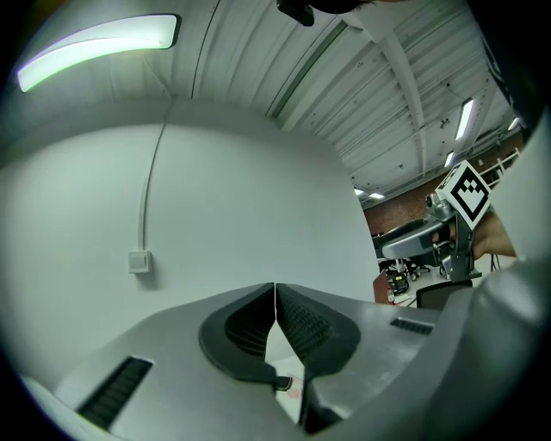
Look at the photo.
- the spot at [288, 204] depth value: 2.9 ft
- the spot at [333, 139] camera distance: 5.6 ft
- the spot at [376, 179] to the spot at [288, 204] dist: 13.6 ft
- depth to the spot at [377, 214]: 18.4 ft
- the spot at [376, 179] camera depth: 11.2 ft
